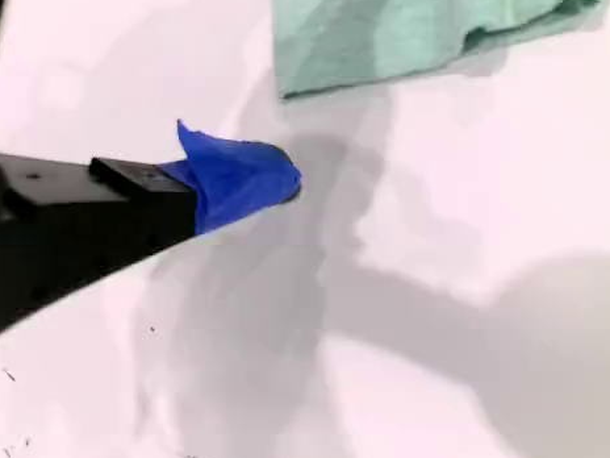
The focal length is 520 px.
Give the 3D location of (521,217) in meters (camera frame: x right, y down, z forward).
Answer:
(0.036, -0.002, 0.084)

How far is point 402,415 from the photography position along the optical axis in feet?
0.315

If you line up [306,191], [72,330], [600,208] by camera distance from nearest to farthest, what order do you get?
[600,208] → [306,191] → [72,330]

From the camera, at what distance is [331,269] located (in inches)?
4.18

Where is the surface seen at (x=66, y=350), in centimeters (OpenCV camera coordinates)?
(-7.6, 3.9, 16.7)

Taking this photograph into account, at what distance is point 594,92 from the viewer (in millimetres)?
77

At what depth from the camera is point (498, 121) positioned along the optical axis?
8.6cm

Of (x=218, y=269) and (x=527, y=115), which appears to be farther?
(x=218, y=269)

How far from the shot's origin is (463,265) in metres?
0.090

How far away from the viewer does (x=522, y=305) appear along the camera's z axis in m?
0.084

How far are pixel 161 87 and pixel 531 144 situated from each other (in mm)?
99

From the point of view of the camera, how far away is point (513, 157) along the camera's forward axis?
0.279 ft

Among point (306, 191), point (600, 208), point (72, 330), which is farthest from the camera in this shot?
point (72, 330)

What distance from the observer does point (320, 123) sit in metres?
0.109

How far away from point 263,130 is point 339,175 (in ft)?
0.077

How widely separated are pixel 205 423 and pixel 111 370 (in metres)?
0.041

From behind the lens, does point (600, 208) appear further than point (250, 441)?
No

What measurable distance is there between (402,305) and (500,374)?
0.020 m

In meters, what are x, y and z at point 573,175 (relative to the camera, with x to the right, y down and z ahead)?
(0.042, -0.008, 0.079)

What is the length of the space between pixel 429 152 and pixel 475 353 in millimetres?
36

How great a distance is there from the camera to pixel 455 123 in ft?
0.299

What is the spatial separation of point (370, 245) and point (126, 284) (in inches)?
3.11
